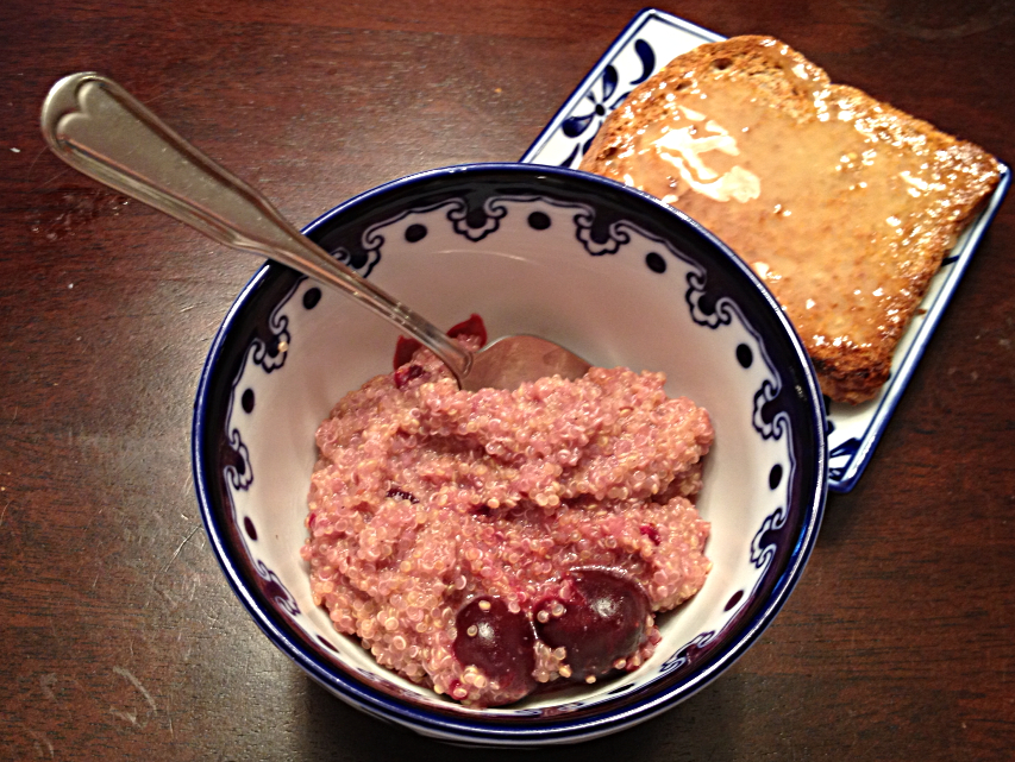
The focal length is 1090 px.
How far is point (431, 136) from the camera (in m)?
0.350
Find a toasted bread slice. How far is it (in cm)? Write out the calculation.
Pixel: (802, 190)
Edge pixels: (649, 80), (927, 283)
Apparent span = sqrt((927 - 649)^2 + (283 - 80)^2) = 344 px
Actual span: about 10.2 cm
Distance = focal length * actual span / apparent span = 1090 * 10.2 / 344 = 32.3 cm
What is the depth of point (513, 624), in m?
0.235
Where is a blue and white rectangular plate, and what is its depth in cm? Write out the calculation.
Pixel: (636, 69)
Edge pixels: (600, 58), (910, 376)
Apparent span = sqrt((910 - 600)^2 + (376 - 58)^2) = 444 px
Actual span: about 13.7 cm
Distance = focal length * actual span / apparent span = 1090 * 13.7 / 444 = 33.6 cm
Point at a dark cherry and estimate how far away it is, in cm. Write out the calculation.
Pixel: (595, 622)
Edge pixels: (564, 659), (637, 584)
Apparent span = sqrt((637 - 564)^2 + (659 - 584)^2) = 105 px
Actual span: about 2.3 cm
Distance = focal length * actual span / apparent span = 1090 * 2.3 / 105 = 23.9 cm
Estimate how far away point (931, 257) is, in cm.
31.8
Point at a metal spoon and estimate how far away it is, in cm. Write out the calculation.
Pixel: (251, 220)
Edge pixels: (47, 101), (575, 377)
Apparent span = sqrt((575 - 47)^2 + (377 - 101)^2) = 596 px
Actual span: about 12.5 cm
Distance = focal length * actual span / apparent span = 1090 * 12.5 / 596 = 22.9 cm
